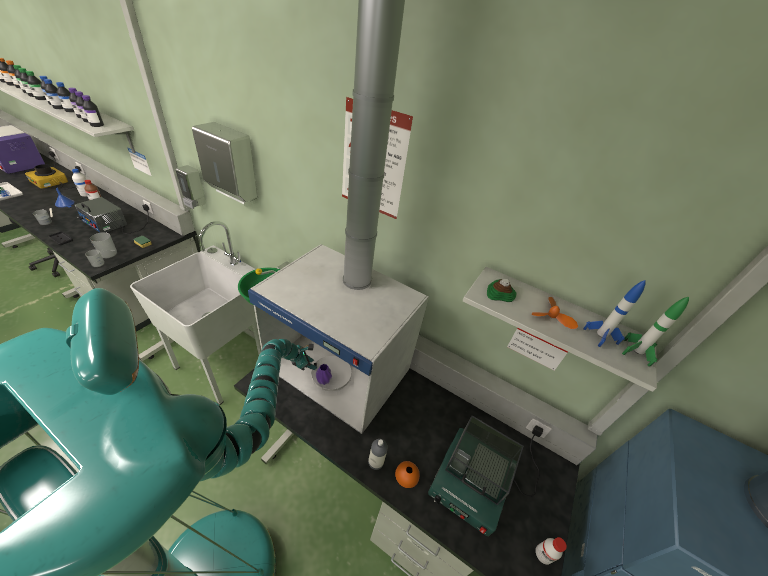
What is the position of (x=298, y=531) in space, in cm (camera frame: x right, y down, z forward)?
(-49.0, 139.5, 196.3)

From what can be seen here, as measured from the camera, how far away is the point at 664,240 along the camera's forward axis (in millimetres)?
1018

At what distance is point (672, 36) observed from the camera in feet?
2.65

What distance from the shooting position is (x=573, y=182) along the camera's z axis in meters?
1.07

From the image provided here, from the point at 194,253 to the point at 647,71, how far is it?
275.0 centimetres

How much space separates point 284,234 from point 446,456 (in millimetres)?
1429

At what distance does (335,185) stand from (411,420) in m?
1.15

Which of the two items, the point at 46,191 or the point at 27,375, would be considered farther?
the point at 46,191

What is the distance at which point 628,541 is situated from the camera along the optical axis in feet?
3.65

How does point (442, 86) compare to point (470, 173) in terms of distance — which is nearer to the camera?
point (442, 86)

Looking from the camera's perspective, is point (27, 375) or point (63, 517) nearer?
point (63, 517)

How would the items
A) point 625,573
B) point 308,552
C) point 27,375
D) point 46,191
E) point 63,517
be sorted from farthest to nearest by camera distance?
point 46,191
point 308,552
point 625,573
point 27,375
point 63,517

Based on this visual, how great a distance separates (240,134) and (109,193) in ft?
6.00

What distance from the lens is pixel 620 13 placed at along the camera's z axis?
83.3 centimetres

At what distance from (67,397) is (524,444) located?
1.63 m

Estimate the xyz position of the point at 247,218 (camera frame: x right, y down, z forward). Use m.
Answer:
(-0.839, -0.427, 2.108)

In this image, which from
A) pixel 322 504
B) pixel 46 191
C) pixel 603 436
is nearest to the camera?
pixel 603 436

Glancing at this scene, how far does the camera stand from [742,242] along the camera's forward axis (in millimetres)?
926

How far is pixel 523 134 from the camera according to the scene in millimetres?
1075

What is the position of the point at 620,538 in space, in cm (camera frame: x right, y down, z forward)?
(80.1, 84.8, 116.1)

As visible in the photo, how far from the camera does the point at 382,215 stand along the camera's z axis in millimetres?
1536

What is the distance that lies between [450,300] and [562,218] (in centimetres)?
59.6

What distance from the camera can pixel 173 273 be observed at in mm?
2302
